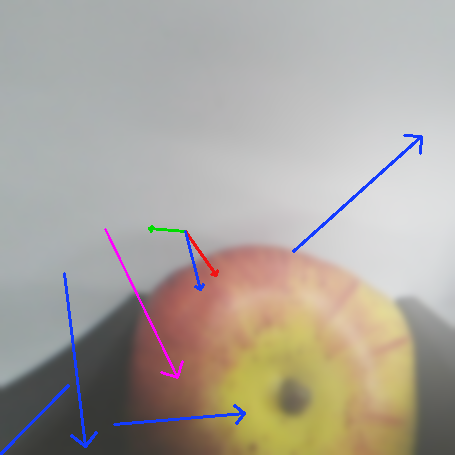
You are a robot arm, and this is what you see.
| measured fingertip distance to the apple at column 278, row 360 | 1.0 in |
